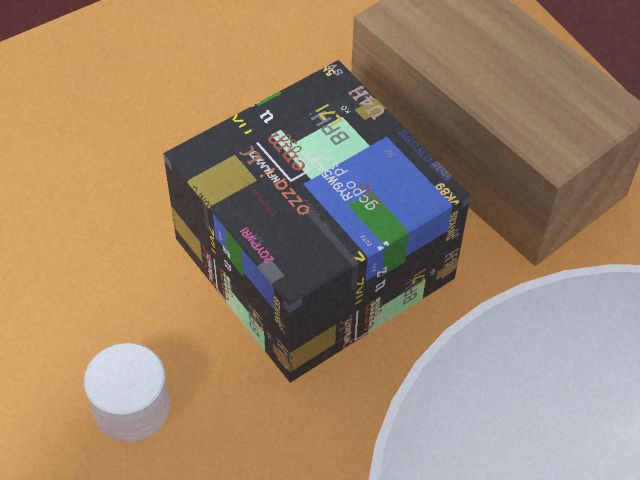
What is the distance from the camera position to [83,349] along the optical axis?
447 mm

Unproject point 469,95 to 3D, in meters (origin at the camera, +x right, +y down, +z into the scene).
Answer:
(0.055, -0.053, 0.449)

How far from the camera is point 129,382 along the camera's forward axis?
16.29 inches

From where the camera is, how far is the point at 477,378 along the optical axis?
1.343 ft

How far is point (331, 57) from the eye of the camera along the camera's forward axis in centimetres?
52.9

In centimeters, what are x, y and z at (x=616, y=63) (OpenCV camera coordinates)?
(41.5, -24.7, 171.4)

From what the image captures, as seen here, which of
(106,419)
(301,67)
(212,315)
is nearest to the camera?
(106,419)

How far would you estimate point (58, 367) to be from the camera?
44.2cm

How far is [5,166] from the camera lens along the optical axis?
0.494m

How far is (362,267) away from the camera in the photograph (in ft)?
1.341

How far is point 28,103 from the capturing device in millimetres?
512

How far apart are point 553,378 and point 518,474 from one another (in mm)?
35

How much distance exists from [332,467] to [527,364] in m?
0.076

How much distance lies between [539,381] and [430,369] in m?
0.050

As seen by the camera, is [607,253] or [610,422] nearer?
[610,422]

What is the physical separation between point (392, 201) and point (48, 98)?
0.175 m

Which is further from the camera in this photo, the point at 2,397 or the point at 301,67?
the point at 301,67
